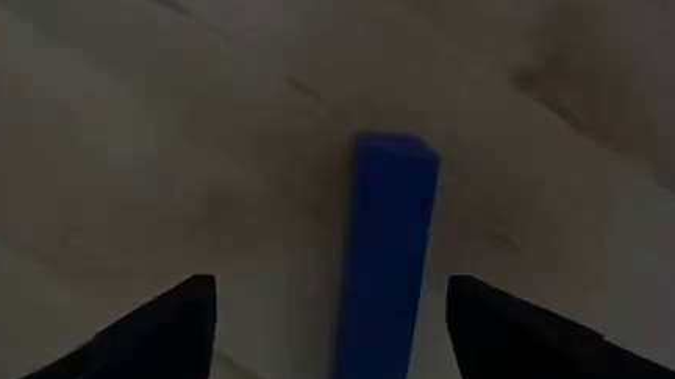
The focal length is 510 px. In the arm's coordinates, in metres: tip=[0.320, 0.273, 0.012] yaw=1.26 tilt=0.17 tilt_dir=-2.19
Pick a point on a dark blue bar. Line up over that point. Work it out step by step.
Dark blue bar: pixel (396, 164)
Spot straight below the gripper: (340, 272)
Error right in the image: about 0.011 m
Error up in the image: about 0.028 m
Image right, in the arm's axes = (cos(yaw), sin(yaw)) = (cos(1.26), sin(1.26)) = (0.306, 0.952)
Image up, in the arm's axes = (-sin(yaw), cos(yaw)) = (-0.952, 0.306)
Move = error right * image right + error up * image up = 0.011 * (0.306, 0.952) + 0.028 * (-0.952, 0.306) = (-0.023, 0.019) m
Target = tip + move = (0.320, 0.273) + (-0.023, 0.019) = (0.297, 0.292) m
Distance to move = sqrt((-0.023)^2 + 0.019^2) = 0.030 m
Lined up before moving (within 0.02 m)? 0.030 >= 0.02, so no
